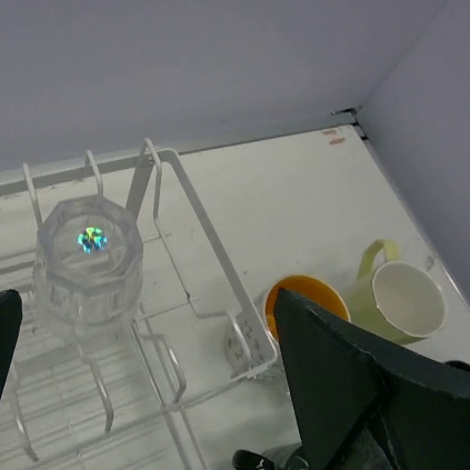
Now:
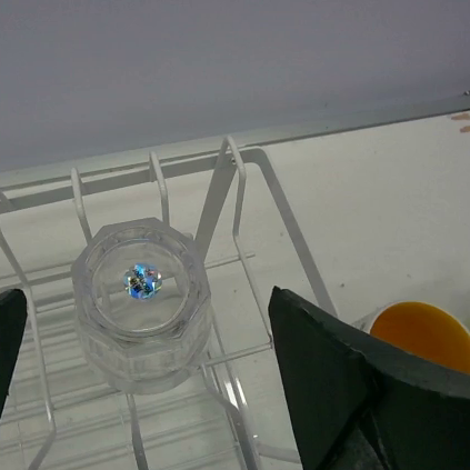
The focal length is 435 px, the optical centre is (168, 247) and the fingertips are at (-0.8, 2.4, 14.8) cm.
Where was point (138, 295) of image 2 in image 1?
[89, 251]
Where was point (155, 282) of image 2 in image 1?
[101, 241]
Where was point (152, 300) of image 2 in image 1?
[99, 257]
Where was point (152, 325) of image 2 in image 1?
[101, 270]
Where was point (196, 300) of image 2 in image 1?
[131, 257]
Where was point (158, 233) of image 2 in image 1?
[100, 207]
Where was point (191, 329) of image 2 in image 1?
[130, 277]
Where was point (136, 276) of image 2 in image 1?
[87, 235]
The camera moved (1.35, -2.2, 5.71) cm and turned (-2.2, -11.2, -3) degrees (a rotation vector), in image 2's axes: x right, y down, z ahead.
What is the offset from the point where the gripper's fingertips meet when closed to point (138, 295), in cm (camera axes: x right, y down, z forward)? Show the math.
In image 1: (89, 251)
Lens distortion: small
Corrected for the turn = (89, 251) rotated by (2.2, 11.2, 3) degrees = (175, 232)
Disparity in y = 232 − 295 = -63 px
Pixels from centre = 232 − 247 = -15 px
Depth = (focal length × move down − pixels from centre × move ahead) ÷ disparity = (435 × (-2.2) − (-15) × 5.71) ÷ (-63) = (-957 − (-85.65)) ÷ (-63) = -871.35 ÷ (-63) = 13.8 cm
Right of the camera = (x − centre x) × depth ÷ focal length = (138 − 168) × 13.8 ÷ 435 = -1.0 cm
Down from the camera = (y − centre y) × depth ÷ focal length = (295 − 247) × 13.8 ÷ 435 = 1.5 cm
Offset = (right, down, depth) − fingertips = (-1.0, 1.5, 13.8) − (-0.8, 2.4, 14.8) = (-0.2, -0.9, -1.0) cm
Would closing now pinch that exact spot? maybe
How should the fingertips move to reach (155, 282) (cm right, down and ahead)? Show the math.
In image 1: (101, 241)
Lens distortion: small
Corrected for the turn = (101, 241) rotated by (2.2, 11.2, 3) degrees = (187, 223)
Disparity in y = 223 − 282 = -59 px
Pixels from centre = 223 − 247 = -24 px
Depth = (focal length × move down − pixels from centre × move ahead) ÷ disparity = (435 × (-2.2) − (-24) × 5.71) ÷ (-59) = (-957 − (-137.04)) ÷ (-59) = -819.96 ÷ (-59) = 13.9 cm
Right of the camera = (x − centre x) × depth ÷ focal length = (155 − 168) × 13.9 ÷ 435 = -0.4 cm
Down from the camera = (y − centre y) × depth ÷ focal length = (282 − 247) × 13.9 ÷ 435 = 1.1 cm
Offset = (right, down, depth) − fingertips = (-0.4, 1.1, 13.9) − (-0.8, 2.4, 14.8) = (0.4, -1.3, -0.9) cm
Would closing now pinch that exact spot? maybe
